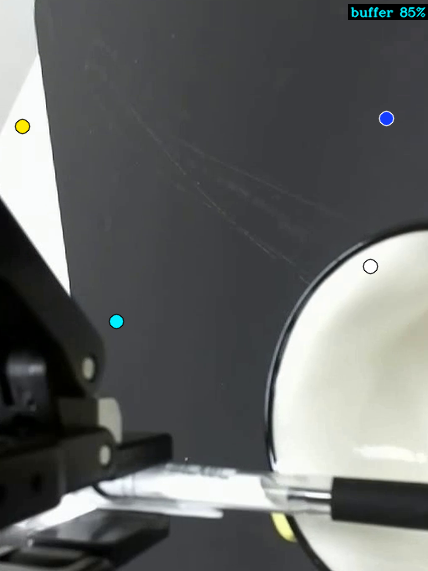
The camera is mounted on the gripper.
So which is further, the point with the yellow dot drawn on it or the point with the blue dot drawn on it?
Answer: the point with the yellow dot drawn on it
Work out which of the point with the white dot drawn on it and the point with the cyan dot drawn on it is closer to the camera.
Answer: the point with the white dot drawn on it
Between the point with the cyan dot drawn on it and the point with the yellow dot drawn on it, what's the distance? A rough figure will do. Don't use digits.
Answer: thirty-four centimetres
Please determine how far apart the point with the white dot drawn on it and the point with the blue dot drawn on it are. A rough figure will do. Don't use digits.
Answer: thirteen centimetres
